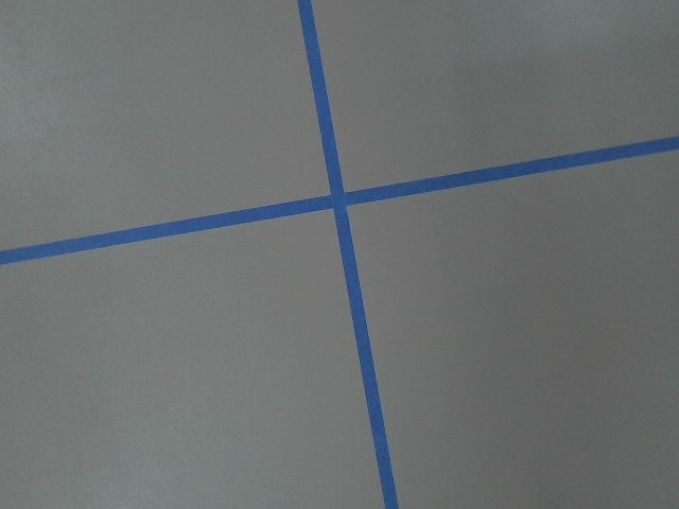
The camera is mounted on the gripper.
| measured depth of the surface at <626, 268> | 37 centimetres |
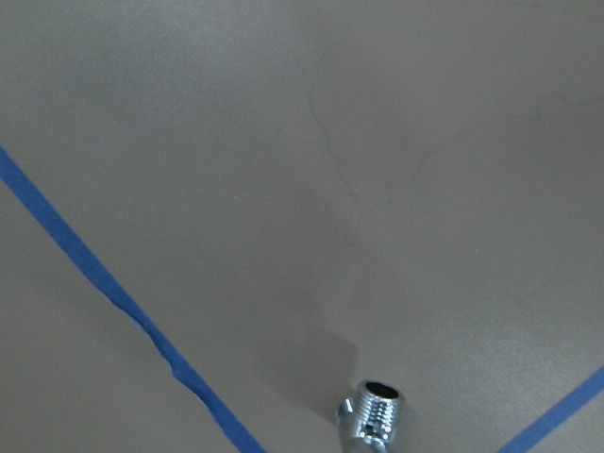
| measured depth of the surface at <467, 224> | 21 centimetres |
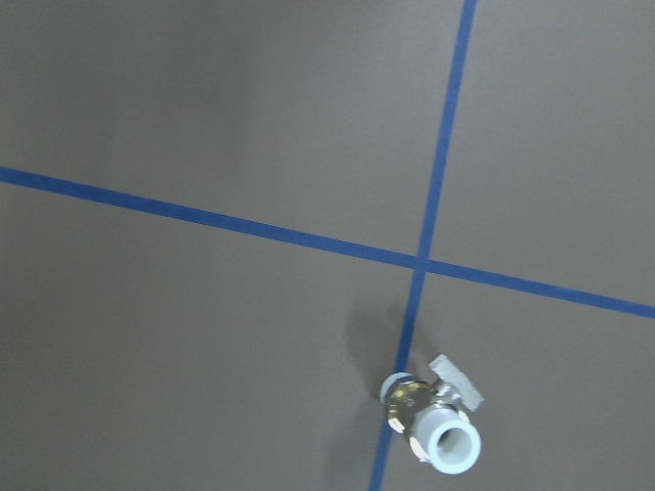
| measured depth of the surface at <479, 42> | 37 centimetres |
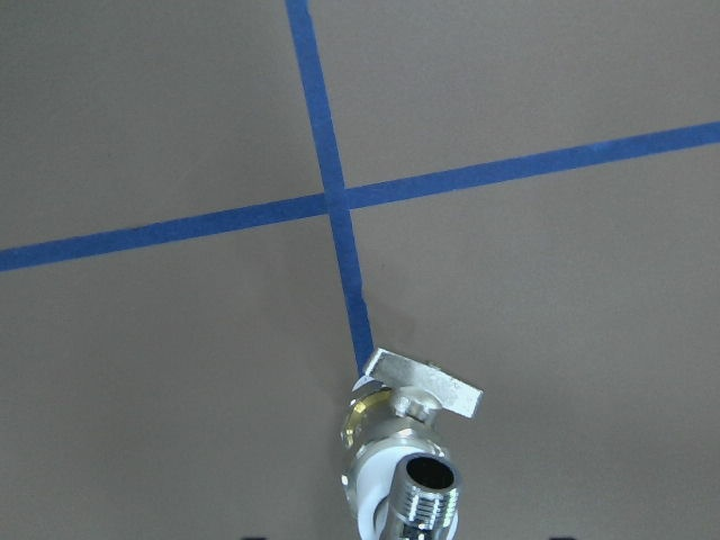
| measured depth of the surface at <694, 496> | 28 centimetres |
